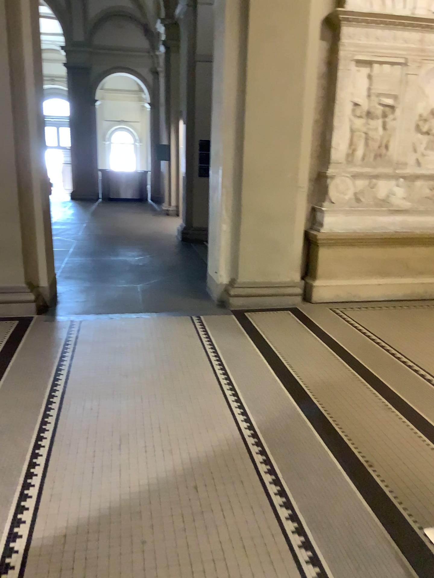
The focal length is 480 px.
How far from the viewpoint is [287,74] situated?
448 centimetres

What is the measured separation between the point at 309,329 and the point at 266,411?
1579 mm

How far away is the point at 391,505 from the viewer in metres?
2.17

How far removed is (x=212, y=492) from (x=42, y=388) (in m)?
1.48

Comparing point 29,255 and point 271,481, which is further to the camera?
point 29,255

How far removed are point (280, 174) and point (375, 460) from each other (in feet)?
9.88

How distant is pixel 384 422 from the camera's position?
113 inches

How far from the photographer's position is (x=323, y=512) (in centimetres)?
213

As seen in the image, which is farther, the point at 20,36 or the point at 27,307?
the point at 27,307

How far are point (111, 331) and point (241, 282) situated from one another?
1.50 metres

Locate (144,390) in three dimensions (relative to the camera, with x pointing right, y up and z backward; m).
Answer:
(-0.47, -0.72, -3.18)

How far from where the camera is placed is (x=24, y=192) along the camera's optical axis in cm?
439

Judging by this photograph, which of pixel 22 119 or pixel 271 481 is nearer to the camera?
pixel 271 481

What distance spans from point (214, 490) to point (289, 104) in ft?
11.8

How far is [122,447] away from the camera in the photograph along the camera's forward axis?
2.56 metres

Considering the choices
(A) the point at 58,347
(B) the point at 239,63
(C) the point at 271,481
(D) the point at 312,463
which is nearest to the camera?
(C) the point at 271,481

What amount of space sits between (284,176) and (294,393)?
2369mm

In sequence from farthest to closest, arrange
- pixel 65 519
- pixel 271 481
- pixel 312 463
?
pixel 312 463, pixel 271 481, pixel 65 519

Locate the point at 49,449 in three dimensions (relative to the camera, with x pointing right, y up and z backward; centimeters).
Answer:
(-87, -88, -253)

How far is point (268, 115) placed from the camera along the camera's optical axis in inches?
181

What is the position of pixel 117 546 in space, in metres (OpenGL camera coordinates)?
(-0.39, -1.05, -1.92)

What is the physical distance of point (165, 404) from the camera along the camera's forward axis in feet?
9.91

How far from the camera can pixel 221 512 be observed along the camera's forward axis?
2115 mm
